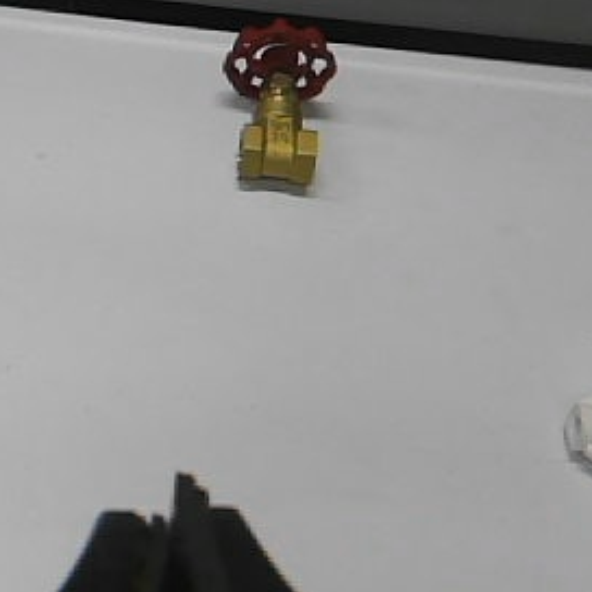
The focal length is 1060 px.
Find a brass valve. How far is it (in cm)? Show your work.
Pixel: (281, 66)
Opposite edges: (270, 177), (283, 21)
Size in the image = √((283 − 270)² + (177 − 21)²) = 157 px
Physical size ≈ 7.3 cm
Distance = focal length × physical size ÷ size in the image = 1060 × 7.3 ÷ 157 = 49.3 cm
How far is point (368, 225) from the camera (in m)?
0.47
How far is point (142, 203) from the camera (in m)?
0.47
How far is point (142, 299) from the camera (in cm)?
43.2
